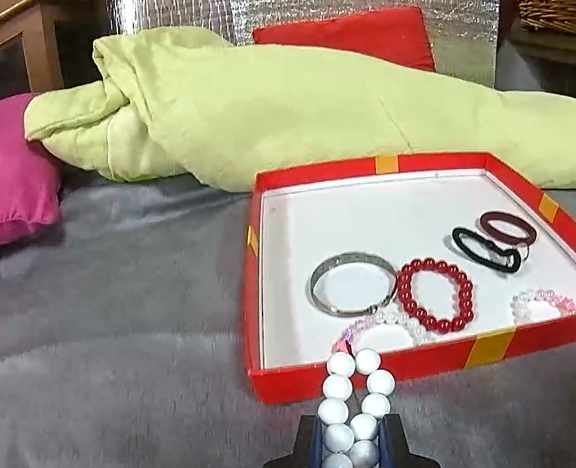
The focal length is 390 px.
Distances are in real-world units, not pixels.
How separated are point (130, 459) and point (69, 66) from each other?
0.94 m

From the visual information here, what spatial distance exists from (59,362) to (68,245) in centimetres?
24.2

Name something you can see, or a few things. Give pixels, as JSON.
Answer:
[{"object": "white bead bracelet", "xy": [353, 399]}]

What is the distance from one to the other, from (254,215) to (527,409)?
260mm

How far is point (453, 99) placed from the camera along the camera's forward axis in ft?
1.36

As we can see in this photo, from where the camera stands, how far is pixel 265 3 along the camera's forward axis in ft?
2.83

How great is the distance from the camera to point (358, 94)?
40.6 cm

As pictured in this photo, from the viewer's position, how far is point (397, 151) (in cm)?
41.4

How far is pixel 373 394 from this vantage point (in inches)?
4.81

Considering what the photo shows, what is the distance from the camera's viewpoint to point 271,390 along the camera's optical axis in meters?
0.20

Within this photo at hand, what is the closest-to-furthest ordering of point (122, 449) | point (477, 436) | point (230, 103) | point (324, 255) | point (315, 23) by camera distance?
point (477, 436) → point (122, 449) → point (324, 255) → point (230, 103) → point (315, 23)

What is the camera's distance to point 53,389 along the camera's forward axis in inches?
8.91

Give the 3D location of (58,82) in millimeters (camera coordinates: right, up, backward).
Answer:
(-525, 374, -741)

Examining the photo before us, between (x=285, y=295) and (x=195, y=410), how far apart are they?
0.350ft

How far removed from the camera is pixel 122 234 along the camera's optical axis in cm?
44.2

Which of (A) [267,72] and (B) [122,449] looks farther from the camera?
(A) [267,72]

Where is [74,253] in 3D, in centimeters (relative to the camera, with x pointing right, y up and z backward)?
(-25.6, -1.0, -42.1)

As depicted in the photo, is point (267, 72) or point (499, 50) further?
point (499, 50)
